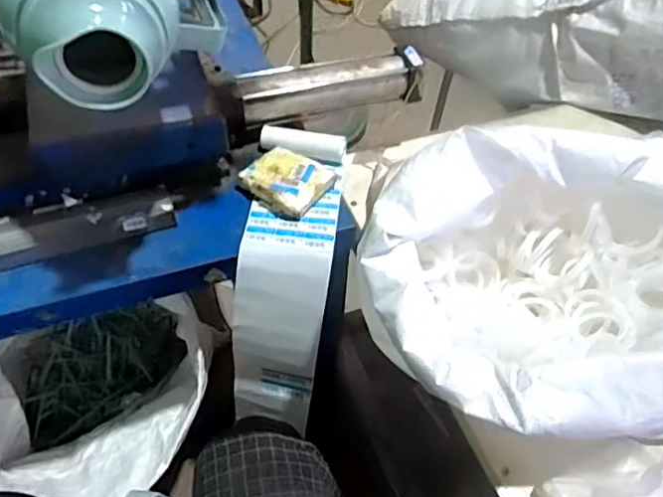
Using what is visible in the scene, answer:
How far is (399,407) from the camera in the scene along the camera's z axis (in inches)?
42.31

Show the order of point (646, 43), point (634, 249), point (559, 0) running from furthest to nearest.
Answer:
point (559, 0) > point (646, 43) > point (634, 249)

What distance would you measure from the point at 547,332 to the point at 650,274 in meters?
0.14

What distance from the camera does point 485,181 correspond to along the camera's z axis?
22.96 inches

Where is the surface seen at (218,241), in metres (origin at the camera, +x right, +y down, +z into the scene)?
(-0.135, -0.008, 0.683)

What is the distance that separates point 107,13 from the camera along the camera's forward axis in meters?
0.47

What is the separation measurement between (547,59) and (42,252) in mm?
875

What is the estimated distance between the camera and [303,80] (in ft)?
2.54

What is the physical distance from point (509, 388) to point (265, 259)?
0.32m

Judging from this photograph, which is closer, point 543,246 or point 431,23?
point 543,246

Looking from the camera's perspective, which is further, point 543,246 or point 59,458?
point 59,458

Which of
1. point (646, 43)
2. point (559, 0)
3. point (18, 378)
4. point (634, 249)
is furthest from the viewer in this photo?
point (18, 378)

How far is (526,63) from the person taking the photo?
3.443 feet

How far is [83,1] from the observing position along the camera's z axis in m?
0.46

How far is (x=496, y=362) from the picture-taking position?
20.27 inches

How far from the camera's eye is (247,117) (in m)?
0.76

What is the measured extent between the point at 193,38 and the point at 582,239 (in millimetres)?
448

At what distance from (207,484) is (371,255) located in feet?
0.90

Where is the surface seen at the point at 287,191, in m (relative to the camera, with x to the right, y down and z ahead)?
(-0.053, -0.070, 0.705)

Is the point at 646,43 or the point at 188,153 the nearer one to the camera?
the point at 188,153

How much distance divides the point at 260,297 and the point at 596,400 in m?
0.39

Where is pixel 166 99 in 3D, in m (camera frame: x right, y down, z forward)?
(-0.188, -0.169, 0.668)

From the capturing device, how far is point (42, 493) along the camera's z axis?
0.82 meters
